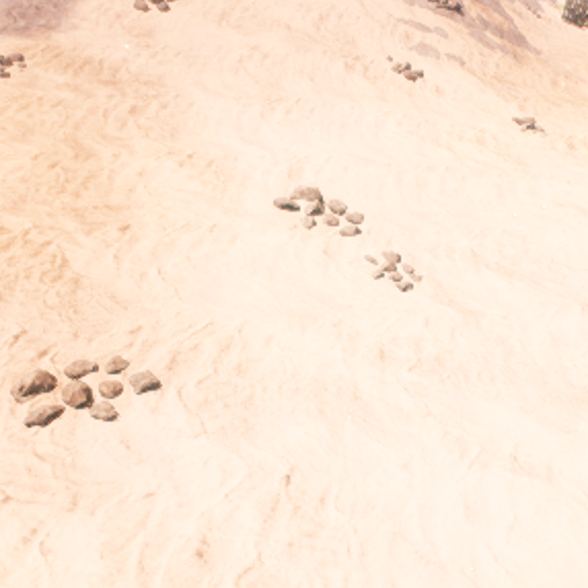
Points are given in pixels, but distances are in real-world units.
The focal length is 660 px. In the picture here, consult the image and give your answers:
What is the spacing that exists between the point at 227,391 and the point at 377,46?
7467 mm

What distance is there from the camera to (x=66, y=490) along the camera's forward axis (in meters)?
3.21

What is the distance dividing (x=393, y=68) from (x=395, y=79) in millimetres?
260

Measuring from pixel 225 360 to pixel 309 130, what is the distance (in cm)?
419

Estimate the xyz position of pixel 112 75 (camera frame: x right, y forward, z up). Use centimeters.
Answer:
(-206, 820, 246)

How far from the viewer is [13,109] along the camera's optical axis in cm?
727

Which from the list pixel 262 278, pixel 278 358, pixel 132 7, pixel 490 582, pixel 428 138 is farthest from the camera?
pixel 132 7

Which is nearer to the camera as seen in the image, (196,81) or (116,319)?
(116,319)

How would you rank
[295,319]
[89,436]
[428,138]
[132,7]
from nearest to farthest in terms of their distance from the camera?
[89,436] < [295,319] < [428,138] < [132,7]

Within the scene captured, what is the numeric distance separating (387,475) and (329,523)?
501 mm

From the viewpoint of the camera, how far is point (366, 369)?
14.2 ft

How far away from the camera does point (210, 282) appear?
5018mm

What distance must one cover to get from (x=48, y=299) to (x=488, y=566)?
329cm

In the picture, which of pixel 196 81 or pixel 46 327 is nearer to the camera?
pixel 46 327

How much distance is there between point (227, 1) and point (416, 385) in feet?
25.6

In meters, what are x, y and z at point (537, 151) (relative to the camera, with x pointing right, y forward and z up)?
(3.20, 8.68, 1.80)

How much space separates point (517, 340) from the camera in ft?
15.8

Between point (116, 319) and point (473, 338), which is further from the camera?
point (473, 338)

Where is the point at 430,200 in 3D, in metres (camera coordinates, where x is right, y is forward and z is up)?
(1.42, 6.82, 0.91)

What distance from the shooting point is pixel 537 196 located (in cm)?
739

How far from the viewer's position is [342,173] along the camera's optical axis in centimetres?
695

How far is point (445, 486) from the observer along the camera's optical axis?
3.50 m

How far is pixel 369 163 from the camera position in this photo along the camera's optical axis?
7323 mm
